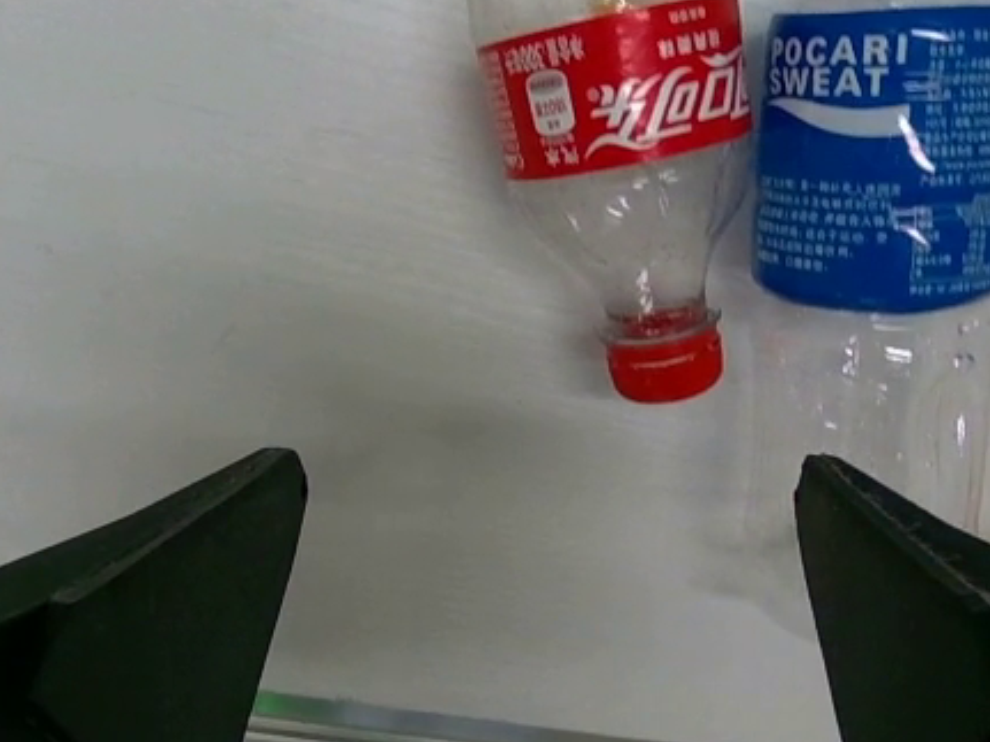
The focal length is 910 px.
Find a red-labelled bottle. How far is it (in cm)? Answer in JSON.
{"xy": [602, 5], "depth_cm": 18.2}
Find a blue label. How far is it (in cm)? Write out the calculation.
Location: (894, 109)
Endpoints: (886, 311), (896, 10)
Size in pixels = sqrt((896 - 886)^2 + (311 - 10)^2) = 301 px
Actual size ≈ 6.5 cm
Depth = focal length * actual size / size in pixels = 910 * 6.5 / 301 = 19.7 cm
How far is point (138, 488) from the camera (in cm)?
26.1
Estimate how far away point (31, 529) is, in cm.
26.1
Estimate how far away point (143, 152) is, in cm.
23.3
